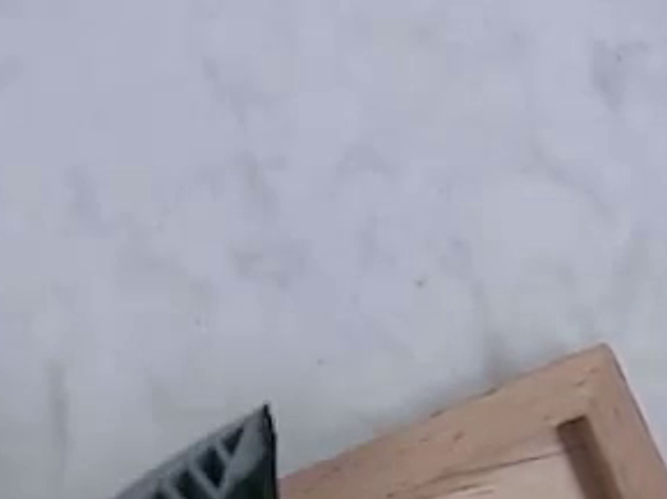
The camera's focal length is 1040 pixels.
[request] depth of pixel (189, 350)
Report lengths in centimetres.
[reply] Roughly 17.9cm.
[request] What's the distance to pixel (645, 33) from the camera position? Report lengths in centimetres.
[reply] Roughly 20.1cm.
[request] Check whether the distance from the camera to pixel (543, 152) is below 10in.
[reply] Yes.
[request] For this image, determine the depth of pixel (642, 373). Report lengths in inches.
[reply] Roughly 7.3in.
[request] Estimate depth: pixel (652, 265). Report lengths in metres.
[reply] Roughly 0.191m.
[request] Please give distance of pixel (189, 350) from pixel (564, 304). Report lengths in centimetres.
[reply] Roughly 6.7cm.
